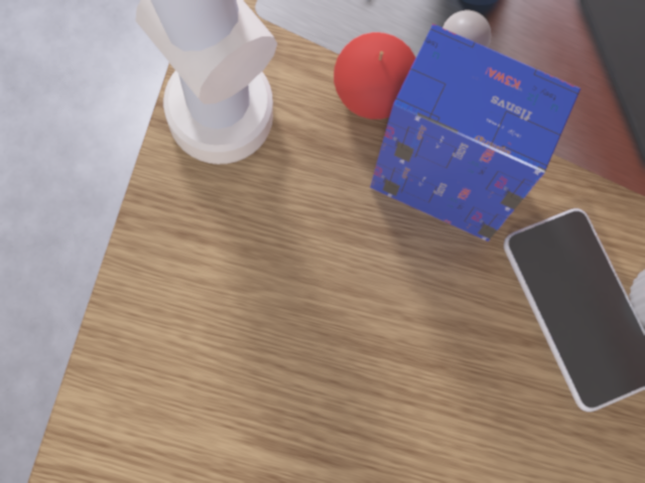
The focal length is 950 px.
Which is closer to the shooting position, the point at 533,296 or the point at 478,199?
the point at 478,199

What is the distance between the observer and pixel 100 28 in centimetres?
175.6

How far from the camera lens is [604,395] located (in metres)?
0.71

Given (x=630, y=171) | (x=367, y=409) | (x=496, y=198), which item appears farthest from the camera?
(x=630, y=171)

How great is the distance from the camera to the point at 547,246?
0.74 m

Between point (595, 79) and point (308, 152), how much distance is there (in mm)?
245

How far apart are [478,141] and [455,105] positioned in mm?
27

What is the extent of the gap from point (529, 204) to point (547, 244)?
37mm

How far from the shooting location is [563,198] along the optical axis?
759 millimetres

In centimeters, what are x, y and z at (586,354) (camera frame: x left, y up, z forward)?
(-19.9, -8.5, 71.9)

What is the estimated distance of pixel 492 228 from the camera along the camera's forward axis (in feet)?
2.35

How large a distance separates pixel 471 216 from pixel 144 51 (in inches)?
46.09

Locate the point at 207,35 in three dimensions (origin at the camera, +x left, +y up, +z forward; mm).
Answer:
(69, 124, 574)

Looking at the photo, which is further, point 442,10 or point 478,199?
point 442,10

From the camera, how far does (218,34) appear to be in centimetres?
58.0

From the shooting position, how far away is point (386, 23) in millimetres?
791

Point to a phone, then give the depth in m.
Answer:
(581, 308), 0.728 m

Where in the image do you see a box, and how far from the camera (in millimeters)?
(470, 133), 588 millimeters

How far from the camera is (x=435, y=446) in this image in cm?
70.6
